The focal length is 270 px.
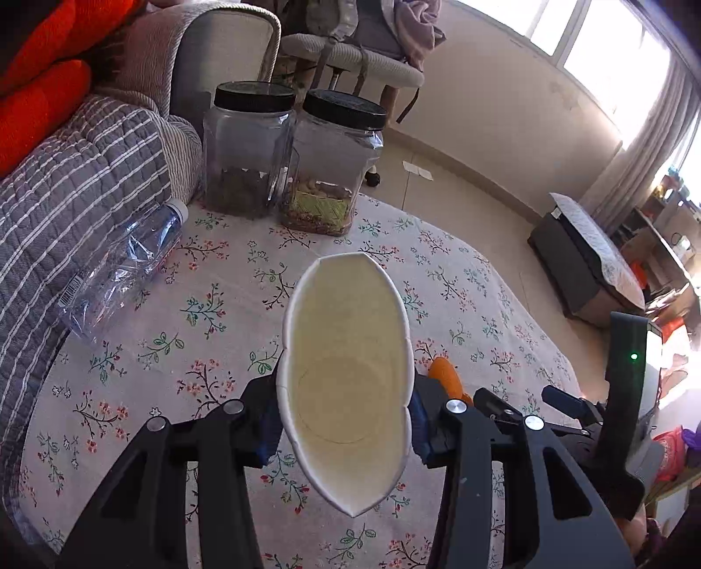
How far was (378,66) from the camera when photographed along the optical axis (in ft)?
1.907

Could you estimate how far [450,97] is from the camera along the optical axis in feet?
3.983

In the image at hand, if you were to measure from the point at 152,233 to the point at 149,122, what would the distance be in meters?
0.126

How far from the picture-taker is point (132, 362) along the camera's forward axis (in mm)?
167

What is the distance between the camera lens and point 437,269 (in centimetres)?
36.1

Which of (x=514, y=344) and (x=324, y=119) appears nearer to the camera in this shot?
(x=324, y=119)

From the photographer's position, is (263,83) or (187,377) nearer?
(187,377)

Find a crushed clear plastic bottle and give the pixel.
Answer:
(123, 267)

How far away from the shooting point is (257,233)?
300mm

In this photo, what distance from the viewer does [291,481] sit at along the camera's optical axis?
15.9cm

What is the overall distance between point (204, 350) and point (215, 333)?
19 mm

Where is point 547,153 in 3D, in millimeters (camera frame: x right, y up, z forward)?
(1302, 881, 1205)

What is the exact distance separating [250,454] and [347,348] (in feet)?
0.166

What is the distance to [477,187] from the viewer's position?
60.42 inches

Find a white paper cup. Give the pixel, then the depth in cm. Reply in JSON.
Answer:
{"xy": [346, 372], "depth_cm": 9.3}

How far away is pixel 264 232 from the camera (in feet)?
1.001

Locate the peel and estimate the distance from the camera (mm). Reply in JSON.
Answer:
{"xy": [447, 377], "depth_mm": 236}

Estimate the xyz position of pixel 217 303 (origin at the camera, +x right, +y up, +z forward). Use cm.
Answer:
(-11.9, -1.2, 23.1)

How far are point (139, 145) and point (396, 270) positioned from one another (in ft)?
1.088

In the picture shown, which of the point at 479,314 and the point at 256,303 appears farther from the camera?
the point at 479,314

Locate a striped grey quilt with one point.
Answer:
[66,197]
